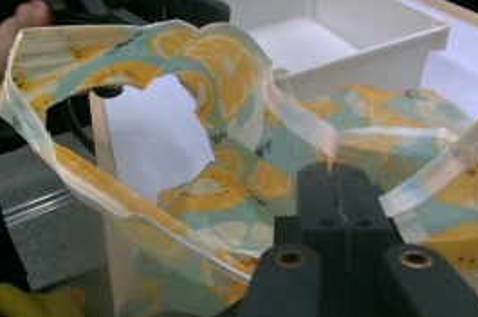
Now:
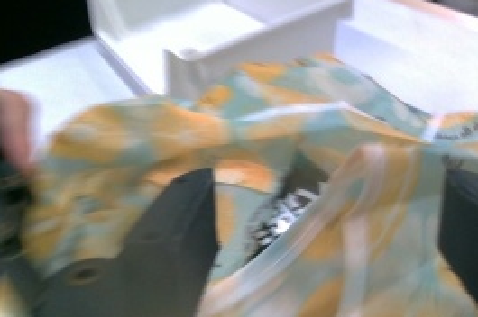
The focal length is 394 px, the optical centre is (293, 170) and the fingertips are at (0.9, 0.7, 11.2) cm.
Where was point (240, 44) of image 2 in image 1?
[333, 67]
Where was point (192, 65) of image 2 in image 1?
[281, 82]
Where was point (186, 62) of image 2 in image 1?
[277, 79]
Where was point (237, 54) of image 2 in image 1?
[326, 77]
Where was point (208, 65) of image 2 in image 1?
[297, 86]
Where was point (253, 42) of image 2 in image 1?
[345, 66]
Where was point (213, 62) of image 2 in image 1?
[302, 83]
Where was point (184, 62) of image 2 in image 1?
[275, 79]
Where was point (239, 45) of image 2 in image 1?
[330, 68]
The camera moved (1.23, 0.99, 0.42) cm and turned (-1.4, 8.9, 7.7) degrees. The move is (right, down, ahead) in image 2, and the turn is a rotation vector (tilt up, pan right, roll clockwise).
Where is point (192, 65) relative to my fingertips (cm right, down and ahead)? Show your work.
Same point in image 1: (281, 82)
Lens distortion: small, but the shift is too small to rely on once the turn is undone
Depth by eye: about 31.8 cm
Right of the camera = (x - centre x) * depth / focal length = (192 - 293) * 31.8 / 394 = -8.2 cm
Down from the camera = (y - centre y) * depth / focal length = (65 - 170) * 31.8 / 394 = -8.5 cm
From the fingertips = (right, down, depth) - fingertips = (-8.2, -8.5, 31.8) - (0.9, 0.7, 11.2) = (-9.1, -9.2, 20.6) cm
Between the fingers? no
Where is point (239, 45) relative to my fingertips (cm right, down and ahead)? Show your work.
Same point in image 1: (330, 68)
Lens distortion: small
Corrected for the turn = (330, 68) rotated by (1.4, -8.9, -7.7) degrees = (254, 58)
Shift in x = 254 - 239 = 15 px
Pixels from centre = 254 - 293 = -39 px
Depth = (focal length * move right - pixels from centre * move ahead) / shift = (394 * 1.23 - (-39) * 0.42) / 15 = (484.62 - (-16.38)) / 15 = 501 / 15 = 33.4 cm
Right of the camera = (x - centre x) * depth / focal length = (239 - 293) * 33.4 / 394 = -4.6 cm
Down from the camera = (y - centre y) * depth / focal length = (45 - 170) * 33.4 / 394 = -10.6 cm
From the fingertips = (right, down, depth) - fingertips = (-4.6, -10.6, 33.4) - (0.9, 0.7, 11.2) = (-5.5, -11.3, 22.2) cm
Between the fingers? no
